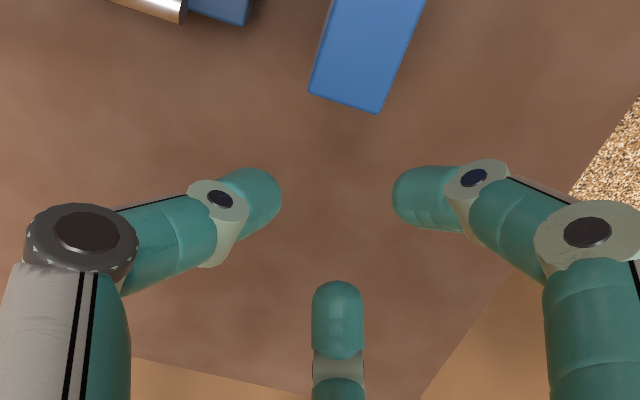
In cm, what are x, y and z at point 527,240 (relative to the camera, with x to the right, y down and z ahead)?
(4.0, 0.8, 8.1)

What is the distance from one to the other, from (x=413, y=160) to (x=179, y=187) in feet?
0.480

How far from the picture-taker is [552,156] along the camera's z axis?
247 millimetres

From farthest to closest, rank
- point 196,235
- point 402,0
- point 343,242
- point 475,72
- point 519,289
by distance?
1. point 519,289
2. point 343,242
3. point 475,72
4. point 402,0
5. point 196,235

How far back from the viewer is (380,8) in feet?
0.472

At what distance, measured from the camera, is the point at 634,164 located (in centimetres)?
111.3

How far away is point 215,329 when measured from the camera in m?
0.330

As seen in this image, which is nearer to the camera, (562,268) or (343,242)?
(562,268)

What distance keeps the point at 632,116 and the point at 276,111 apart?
45.30 inches

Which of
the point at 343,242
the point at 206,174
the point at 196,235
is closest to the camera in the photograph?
the point at 196,235

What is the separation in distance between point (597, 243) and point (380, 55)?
4.10 inches

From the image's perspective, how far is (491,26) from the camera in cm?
21.2

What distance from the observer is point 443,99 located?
23.2 centimetres

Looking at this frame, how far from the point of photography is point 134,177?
0.263 metres

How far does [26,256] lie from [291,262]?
0.229 m

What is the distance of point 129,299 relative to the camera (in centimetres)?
31.6

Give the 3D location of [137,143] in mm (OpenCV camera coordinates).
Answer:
(-109, -34, 251)

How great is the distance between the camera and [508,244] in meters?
0.086

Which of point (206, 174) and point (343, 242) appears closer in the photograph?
point (206, 174)

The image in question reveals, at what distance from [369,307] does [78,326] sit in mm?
270

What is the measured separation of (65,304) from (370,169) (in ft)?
0.681

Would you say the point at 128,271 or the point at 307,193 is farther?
the point at 307,193

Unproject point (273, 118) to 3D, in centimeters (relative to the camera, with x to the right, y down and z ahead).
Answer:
(-2.7, -4.7, 24.0)
